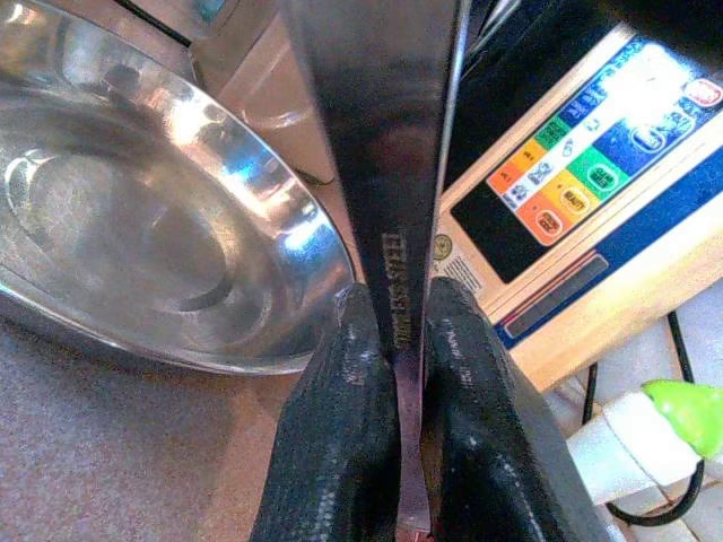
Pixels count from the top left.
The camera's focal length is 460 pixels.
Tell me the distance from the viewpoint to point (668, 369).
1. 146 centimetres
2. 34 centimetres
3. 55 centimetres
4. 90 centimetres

2

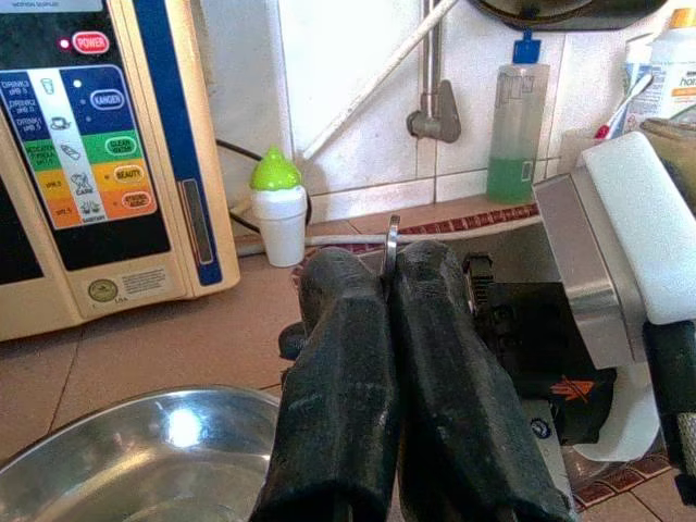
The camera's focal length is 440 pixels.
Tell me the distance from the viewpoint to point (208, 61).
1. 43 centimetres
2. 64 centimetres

1

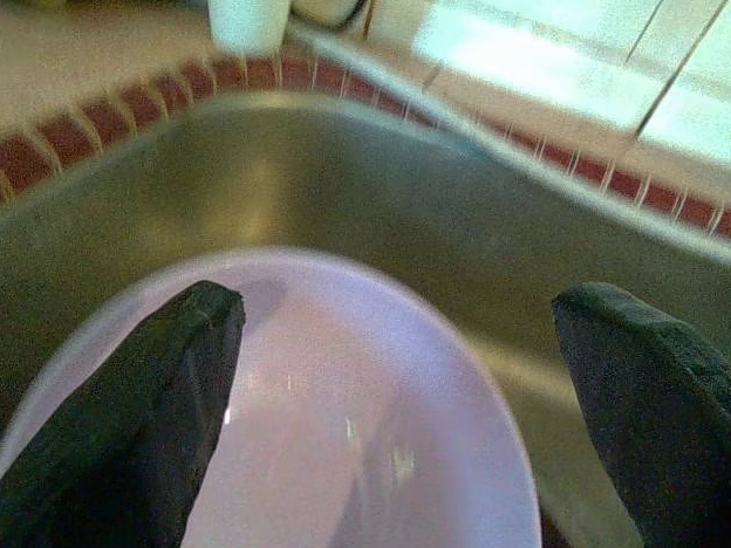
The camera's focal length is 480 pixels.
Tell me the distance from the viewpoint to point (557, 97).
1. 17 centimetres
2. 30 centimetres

2

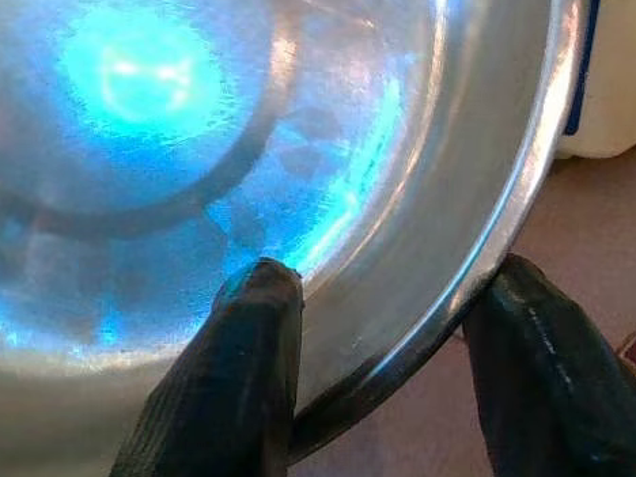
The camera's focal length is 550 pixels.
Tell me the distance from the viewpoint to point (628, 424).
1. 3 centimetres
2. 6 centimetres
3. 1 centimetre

2

